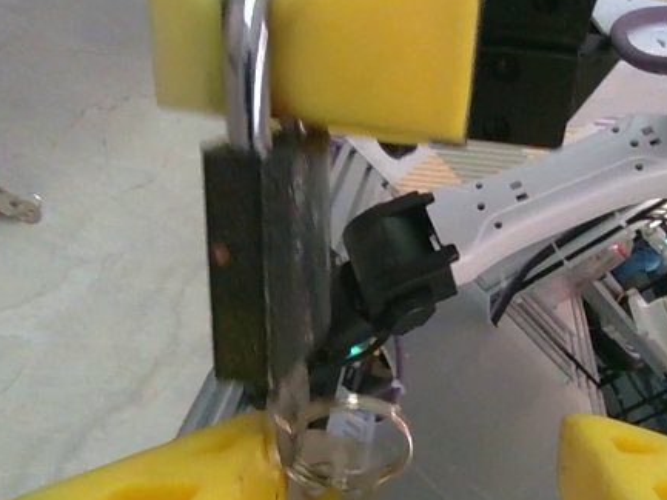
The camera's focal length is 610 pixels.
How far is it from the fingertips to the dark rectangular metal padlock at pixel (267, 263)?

about 4.4 centimeters

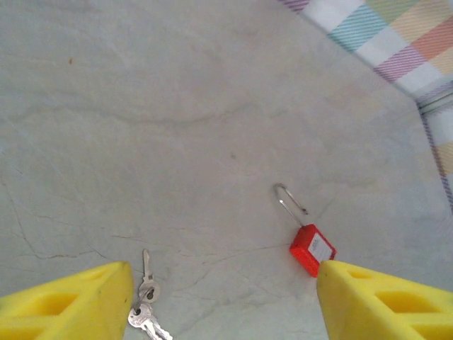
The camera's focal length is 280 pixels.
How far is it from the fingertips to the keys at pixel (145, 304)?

about 14.1 centimeters

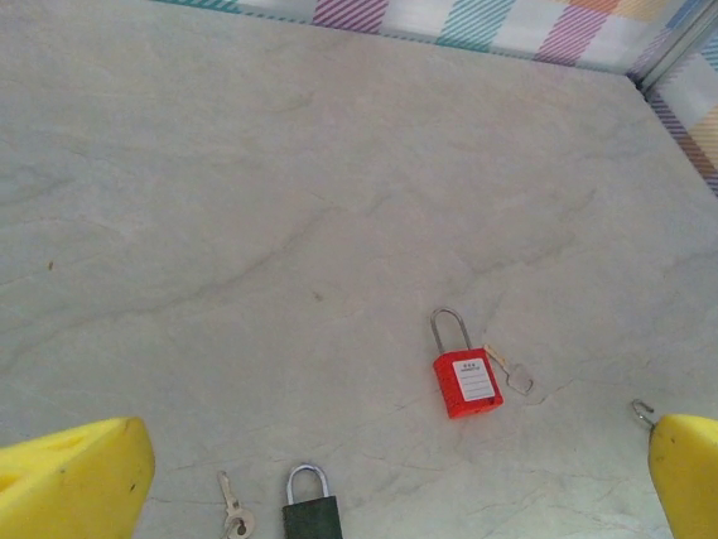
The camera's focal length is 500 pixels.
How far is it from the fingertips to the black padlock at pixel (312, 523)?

about 23.3 centimeters

